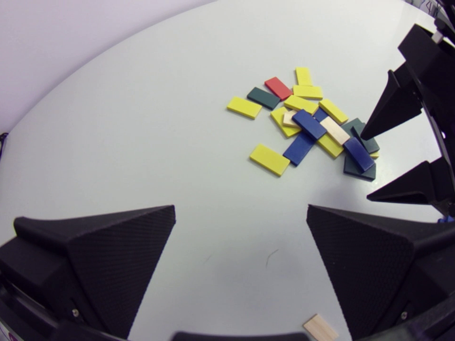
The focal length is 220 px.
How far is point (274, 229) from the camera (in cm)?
20.8
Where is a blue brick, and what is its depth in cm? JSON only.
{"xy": [304, 120], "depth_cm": 24.7}
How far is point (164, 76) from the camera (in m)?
0.330
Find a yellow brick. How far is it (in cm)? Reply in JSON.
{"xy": [275, 162], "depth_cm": 23.7}
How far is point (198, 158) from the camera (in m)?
0.253
